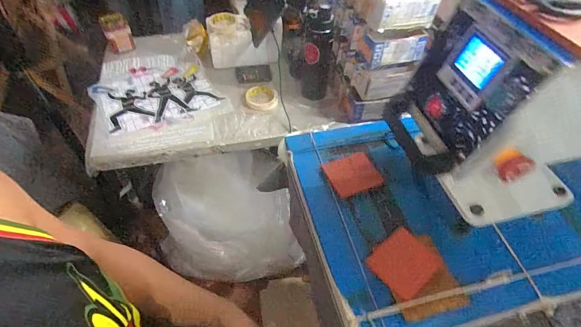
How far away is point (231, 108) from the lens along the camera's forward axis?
103.7cm

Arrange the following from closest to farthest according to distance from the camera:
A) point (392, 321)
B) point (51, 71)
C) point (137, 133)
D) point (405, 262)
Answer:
point (392, 321) → point (405, 262) → point (137, 133) → point (51, 71)

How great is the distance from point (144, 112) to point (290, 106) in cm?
44.2

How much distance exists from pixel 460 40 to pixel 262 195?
89.6cm

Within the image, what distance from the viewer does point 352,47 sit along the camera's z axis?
3.136 feet

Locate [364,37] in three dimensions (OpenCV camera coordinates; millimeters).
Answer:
(199, -337, 901)

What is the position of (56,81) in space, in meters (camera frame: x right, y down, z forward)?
(-1.446, -0.504, 2.084)

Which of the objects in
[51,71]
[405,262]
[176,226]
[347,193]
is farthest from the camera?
[51,71]

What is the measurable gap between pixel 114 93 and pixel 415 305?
3.362 feet

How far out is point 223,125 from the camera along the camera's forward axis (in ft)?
3.219

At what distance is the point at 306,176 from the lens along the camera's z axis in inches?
25.65

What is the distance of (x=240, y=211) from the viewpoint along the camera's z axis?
1.248m

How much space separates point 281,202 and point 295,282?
1.622 ft

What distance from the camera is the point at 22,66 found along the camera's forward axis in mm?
1331

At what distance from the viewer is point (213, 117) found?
3.304ft

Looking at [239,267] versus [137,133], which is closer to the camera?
[137,133]

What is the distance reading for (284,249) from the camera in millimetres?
1187

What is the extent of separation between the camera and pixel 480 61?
1.222 ft

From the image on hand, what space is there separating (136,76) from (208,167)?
39.5 centimetres

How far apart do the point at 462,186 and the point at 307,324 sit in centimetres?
105.0

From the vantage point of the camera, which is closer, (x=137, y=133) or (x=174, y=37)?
(x=137, y=133)

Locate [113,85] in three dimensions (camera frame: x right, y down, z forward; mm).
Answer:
(-568, -250, 1081)

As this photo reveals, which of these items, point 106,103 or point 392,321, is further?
point 106,103
